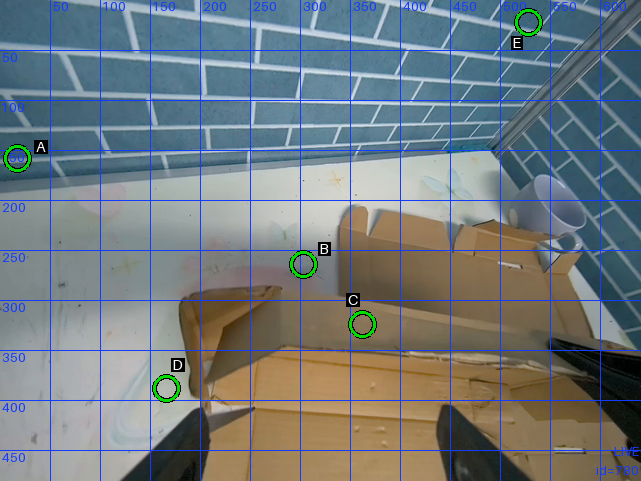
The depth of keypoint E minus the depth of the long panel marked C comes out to 30 cm.
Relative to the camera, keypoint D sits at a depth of 27 cm.
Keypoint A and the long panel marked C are 45 cm apart.
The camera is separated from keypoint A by 33 cm.
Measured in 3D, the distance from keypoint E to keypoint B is 51 cm.
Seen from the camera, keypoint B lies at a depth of 38 cm.
